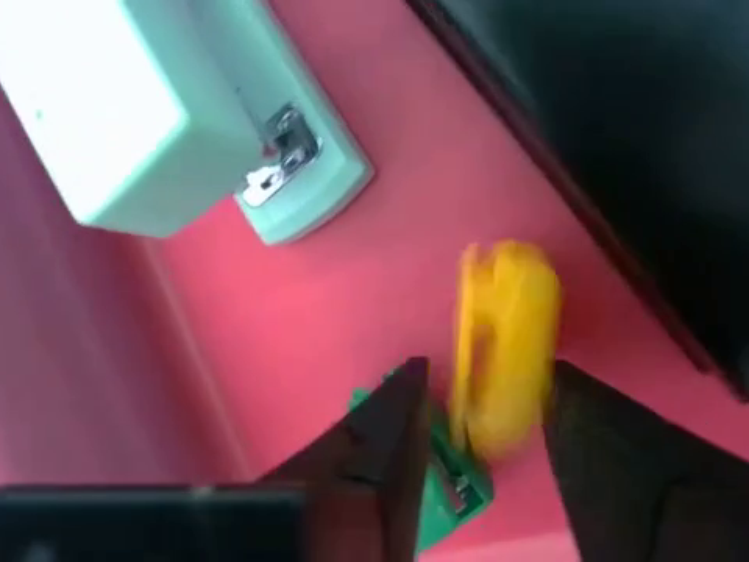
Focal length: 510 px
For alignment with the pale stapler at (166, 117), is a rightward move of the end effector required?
No
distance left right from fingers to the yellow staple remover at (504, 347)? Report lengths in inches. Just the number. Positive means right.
0.1
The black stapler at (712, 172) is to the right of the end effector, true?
Yes
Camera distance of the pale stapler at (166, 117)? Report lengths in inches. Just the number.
2.8
